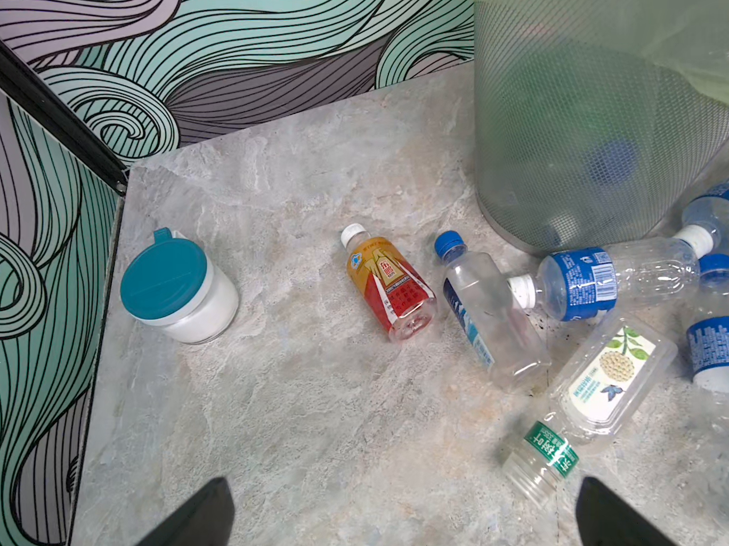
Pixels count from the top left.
- sensor-to-pixel x=258, y=294 distance (centimetres): 44.4
- sensor-to-teal-lidded white cup located at x=177, y=289 distance (centimetres): 36.8
- sensor-to-pixel x=399, y=299 distance (centimetres): 33.4
- sensor-to-pixel x=109, y=98 distance (centimetres): 56.9
- sensor-to-pixel x=550, y=294 distance (centimetres): 31.6
- sensor-to-pixel x=351, y=257 distance (centimetres): 37.6
- front-most of pixel x=90, y=262, pixel x=421, y=480: pixel x=421, y=480
